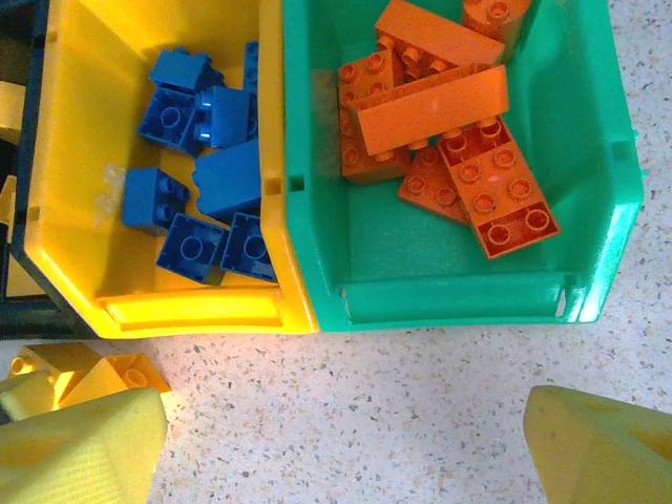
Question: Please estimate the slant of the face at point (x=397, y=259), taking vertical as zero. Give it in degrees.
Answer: 89 degrees

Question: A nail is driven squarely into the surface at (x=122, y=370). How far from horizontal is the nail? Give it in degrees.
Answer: 8 degrees

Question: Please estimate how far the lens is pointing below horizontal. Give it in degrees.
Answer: 74 degrees

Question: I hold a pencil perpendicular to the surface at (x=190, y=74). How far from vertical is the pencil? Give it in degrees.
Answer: 3 degrees

